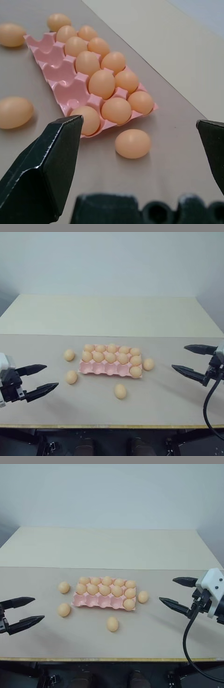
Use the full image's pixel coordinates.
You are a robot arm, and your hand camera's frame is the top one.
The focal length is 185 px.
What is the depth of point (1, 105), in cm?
21.6
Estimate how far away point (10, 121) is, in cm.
21.4
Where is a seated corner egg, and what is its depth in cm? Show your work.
Pixel: (87, 119)
Opposite edges: (80, 106), (94, 132)
Apparent span = sqrt((94 - 80)**2 + (132 - 106)**2) = 30 px
Physical span ~ 3.8 cm
Distance from the camera = focal length * physical span / apparent span = 185 * 3.8 / 30 = 23.4 cm
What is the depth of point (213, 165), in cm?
8.5
